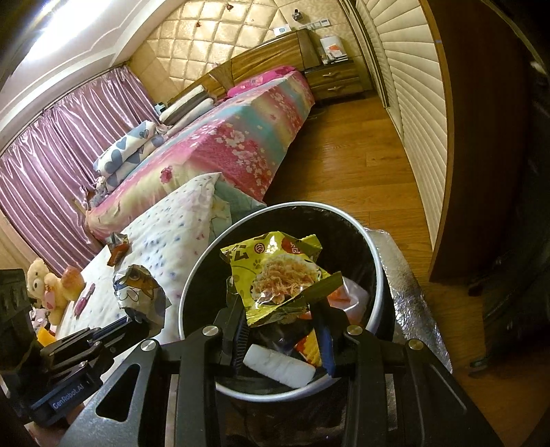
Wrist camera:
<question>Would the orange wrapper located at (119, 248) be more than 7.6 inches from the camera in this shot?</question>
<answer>Yep.</answer>
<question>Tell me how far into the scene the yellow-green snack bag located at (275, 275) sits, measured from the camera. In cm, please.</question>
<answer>Around 10.2 centimeters.</answer>
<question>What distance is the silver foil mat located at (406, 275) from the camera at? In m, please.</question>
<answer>Around 0.366 meters.</answer>
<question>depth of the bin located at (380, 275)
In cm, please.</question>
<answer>Around 14.1 centimeters.</answer>
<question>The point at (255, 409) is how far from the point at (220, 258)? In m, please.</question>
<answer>Around 0.176 meters.</answer>
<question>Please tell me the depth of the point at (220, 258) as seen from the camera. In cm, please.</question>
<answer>Around 25.5 centimeters.</answer>
